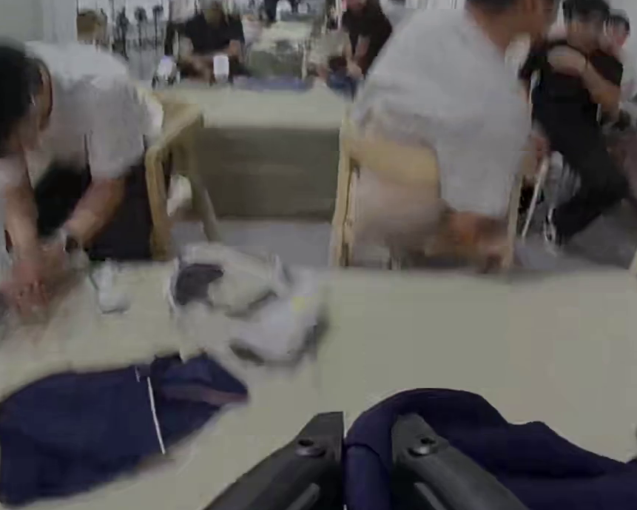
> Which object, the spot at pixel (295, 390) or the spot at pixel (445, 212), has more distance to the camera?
The more distant is the spot at pixel (445, 212).
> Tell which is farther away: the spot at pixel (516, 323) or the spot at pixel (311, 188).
The spot at pixel (311, 188) is farther.
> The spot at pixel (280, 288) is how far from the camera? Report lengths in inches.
Somewhere near 27.1 in.
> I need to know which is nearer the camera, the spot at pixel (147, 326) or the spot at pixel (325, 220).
The spot at pixel (147, 326), I think.
